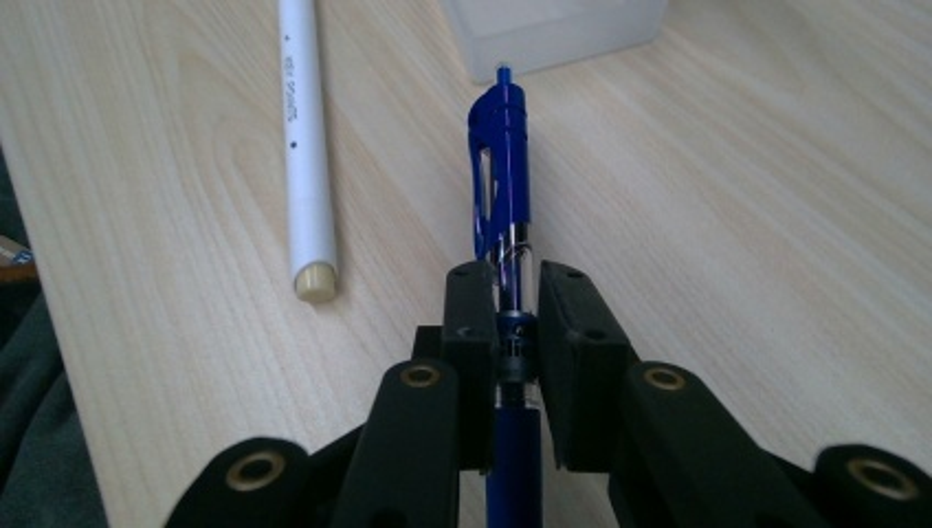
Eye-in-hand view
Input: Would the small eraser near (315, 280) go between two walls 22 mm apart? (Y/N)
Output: Y.
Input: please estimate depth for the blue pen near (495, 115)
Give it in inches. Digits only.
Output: 4.2
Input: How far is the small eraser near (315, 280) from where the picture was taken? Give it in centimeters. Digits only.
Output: 13.0
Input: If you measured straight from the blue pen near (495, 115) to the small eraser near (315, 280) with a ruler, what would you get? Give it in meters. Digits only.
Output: 0.065
